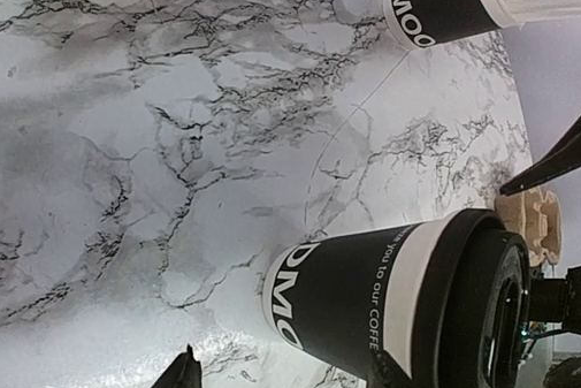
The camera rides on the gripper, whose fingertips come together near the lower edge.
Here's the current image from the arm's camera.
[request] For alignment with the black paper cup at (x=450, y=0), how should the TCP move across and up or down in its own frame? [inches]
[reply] right: 5.2, up: 3.8
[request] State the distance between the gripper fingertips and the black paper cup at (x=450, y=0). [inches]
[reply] 11.3
